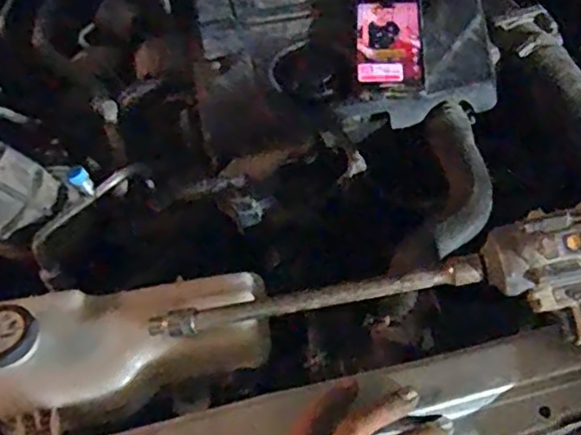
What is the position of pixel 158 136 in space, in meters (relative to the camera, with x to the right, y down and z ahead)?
(-0.145, -0.091, 0.722)

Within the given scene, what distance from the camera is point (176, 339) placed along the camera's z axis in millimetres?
526

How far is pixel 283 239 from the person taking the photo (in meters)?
0.694

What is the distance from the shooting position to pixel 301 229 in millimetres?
694

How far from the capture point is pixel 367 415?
45.1 cm

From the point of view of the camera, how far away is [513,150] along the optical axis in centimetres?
67.4

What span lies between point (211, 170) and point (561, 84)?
38.6 centimetres

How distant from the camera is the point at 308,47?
700 mm

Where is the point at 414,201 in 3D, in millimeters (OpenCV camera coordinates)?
(138, -17, 690)

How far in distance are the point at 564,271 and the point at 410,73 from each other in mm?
283

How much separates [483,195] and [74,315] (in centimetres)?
39.2

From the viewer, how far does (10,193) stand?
62.8 cm

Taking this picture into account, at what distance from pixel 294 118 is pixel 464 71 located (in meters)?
0.190

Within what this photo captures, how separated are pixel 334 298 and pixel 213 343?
4.26 inches

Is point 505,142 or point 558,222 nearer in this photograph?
point 558,222

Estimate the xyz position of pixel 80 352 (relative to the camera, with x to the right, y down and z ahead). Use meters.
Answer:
(-0.168, 0.109, 0.536)

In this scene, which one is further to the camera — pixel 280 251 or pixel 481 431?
pixel 280 251

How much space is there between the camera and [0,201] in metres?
0.626

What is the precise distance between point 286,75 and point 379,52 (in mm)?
104

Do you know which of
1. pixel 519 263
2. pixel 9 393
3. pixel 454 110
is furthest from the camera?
pixel 454 110

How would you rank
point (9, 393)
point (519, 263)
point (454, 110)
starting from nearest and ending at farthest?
point (519, 263)
point (9, 393)
point (454, 110)

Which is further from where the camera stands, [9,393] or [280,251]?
[280,251]

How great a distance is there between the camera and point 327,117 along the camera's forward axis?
0.658 m
